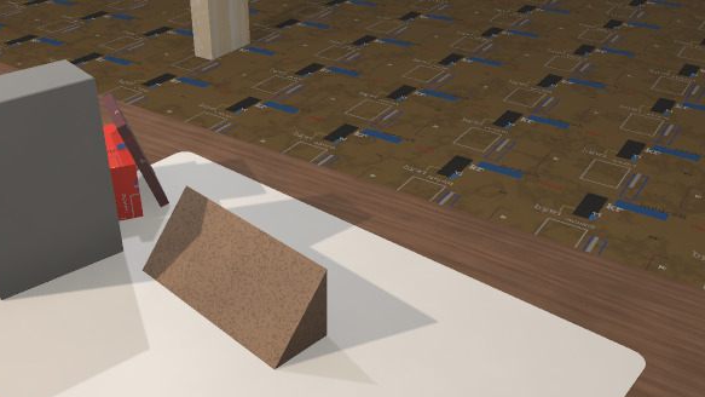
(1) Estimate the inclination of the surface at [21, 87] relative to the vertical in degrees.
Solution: around 90°
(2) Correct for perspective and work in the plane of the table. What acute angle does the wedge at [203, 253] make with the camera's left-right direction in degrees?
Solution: around 43°
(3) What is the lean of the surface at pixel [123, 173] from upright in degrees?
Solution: around 1°
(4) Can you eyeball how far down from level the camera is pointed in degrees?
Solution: around 31°
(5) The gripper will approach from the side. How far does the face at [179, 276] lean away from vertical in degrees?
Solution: around 41°
